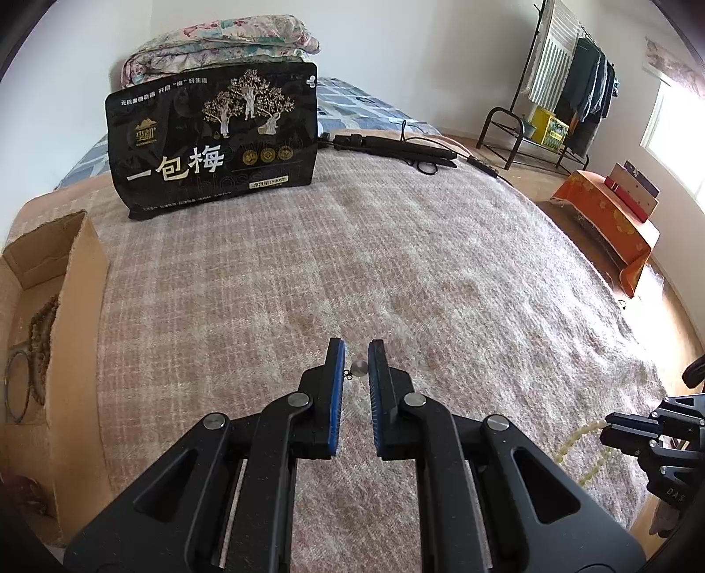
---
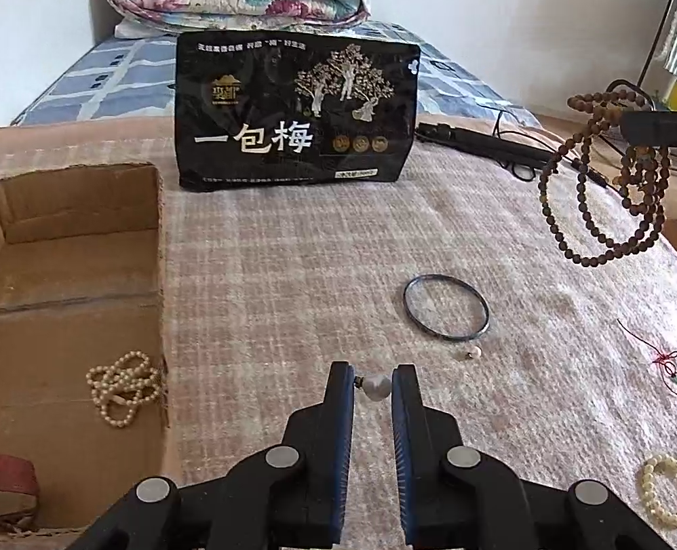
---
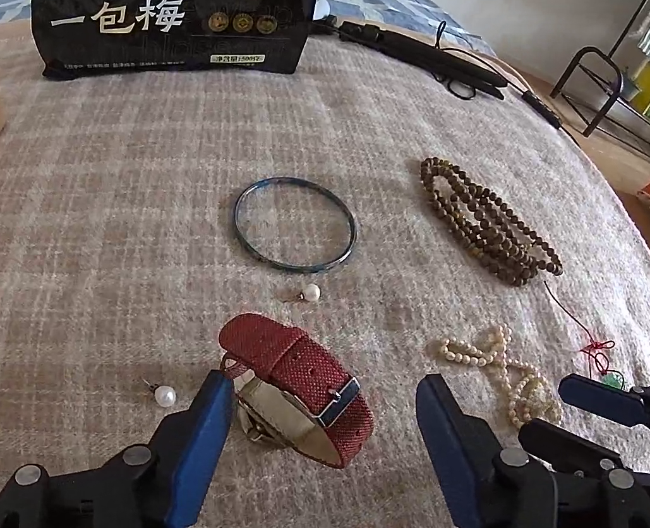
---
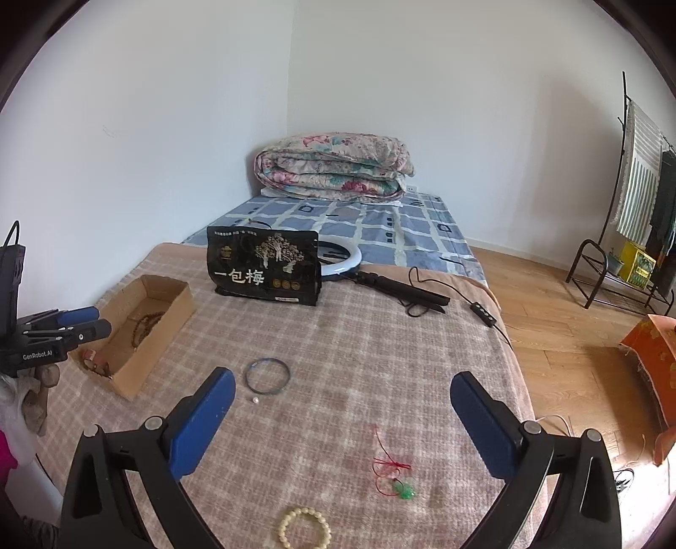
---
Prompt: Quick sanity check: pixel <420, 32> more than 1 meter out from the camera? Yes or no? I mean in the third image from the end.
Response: Yes.

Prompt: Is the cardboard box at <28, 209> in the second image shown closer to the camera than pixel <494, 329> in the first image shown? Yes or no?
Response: No.

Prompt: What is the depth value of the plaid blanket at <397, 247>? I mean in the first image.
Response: 0.256 meters.

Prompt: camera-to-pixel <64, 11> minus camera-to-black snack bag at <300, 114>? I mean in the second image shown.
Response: 0.249 meters.

